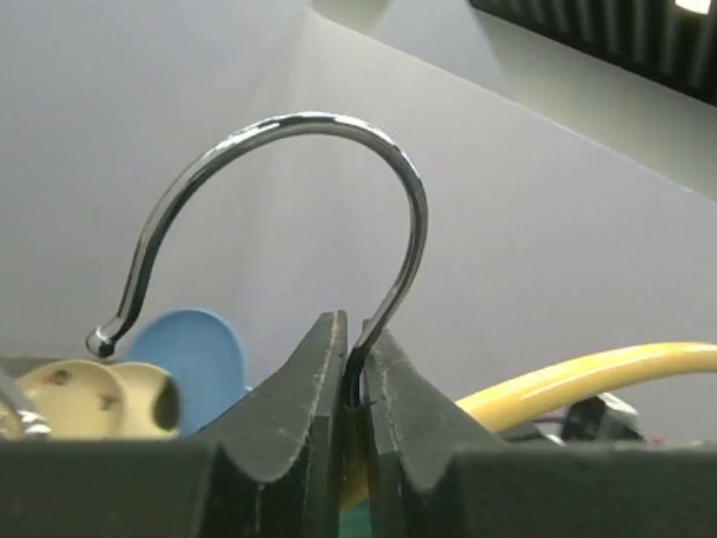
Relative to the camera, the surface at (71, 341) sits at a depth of 1.08 m.
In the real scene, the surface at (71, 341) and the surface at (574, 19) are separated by 3.44 m, point to point.
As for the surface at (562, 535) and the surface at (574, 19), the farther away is the surface at (574, 19).
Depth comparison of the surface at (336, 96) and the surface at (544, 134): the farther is the surface at (336, 96).
